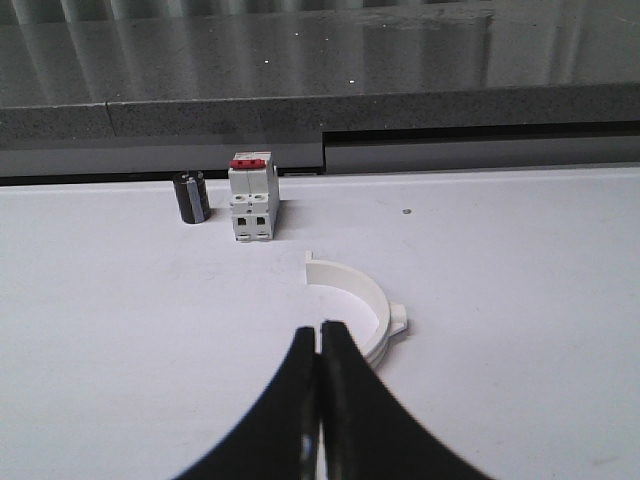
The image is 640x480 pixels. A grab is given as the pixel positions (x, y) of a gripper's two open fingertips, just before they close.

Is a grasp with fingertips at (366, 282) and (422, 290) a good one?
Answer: No

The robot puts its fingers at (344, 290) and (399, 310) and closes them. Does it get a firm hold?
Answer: No

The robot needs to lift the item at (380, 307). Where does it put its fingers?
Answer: [[354, 306], [388, 294]]

